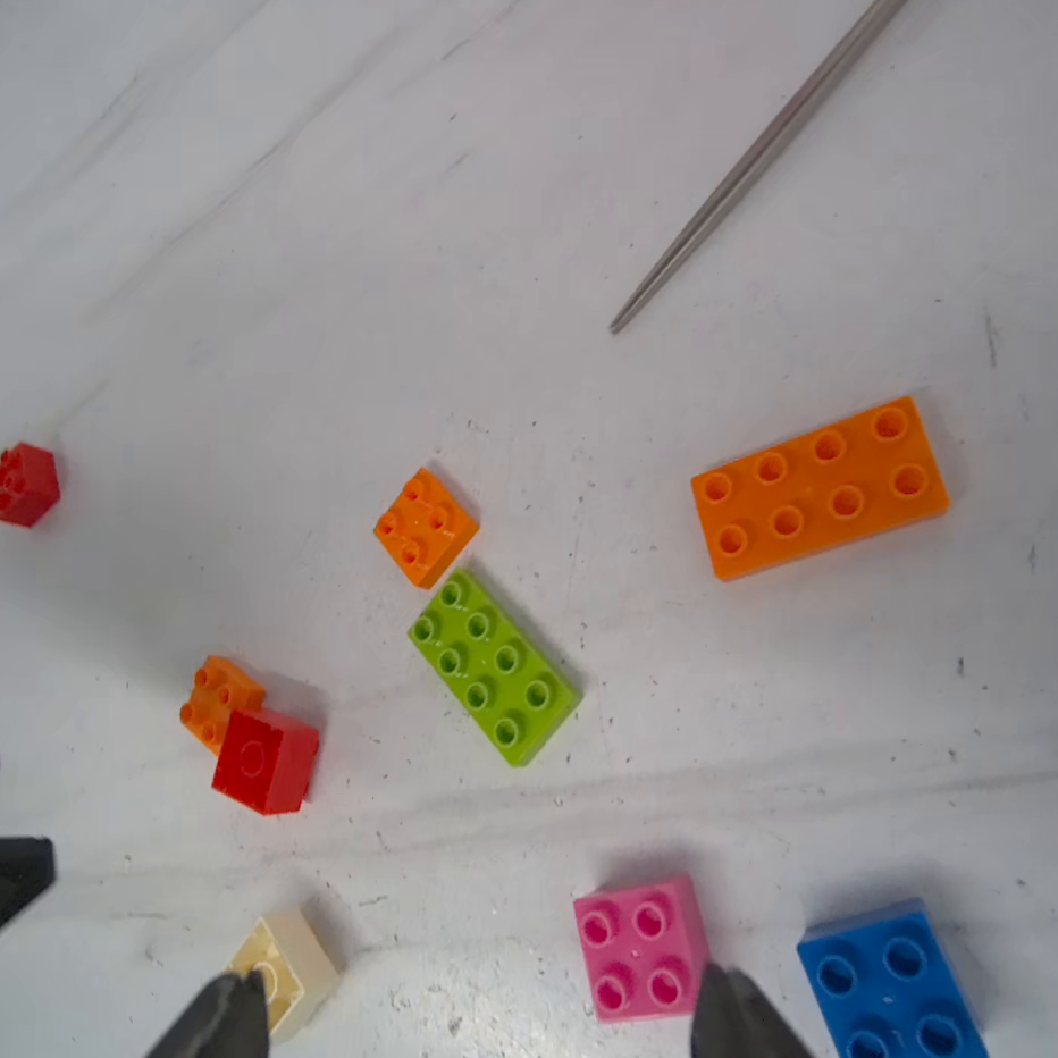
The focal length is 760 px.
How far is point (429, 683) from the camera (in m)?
0.29
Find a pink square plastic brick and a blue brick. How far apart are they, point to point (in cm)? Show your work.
Pink square plastic brick: pixel (640, 928), depth ≈ 21.3 cm
Blue brick: pixel (875, 965), depth ≈ 18.6 cm
Difference across the image ≈ 5.2 cm
Depth difference = 21.3 − 18.6 = 2.7 cm
Distance = √(difference across the image² + depth difference²) = √(5.2² + 2.7²) = 5.9 cm
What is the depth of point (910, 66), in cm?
23.8
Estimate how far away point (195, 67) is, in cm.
44.6
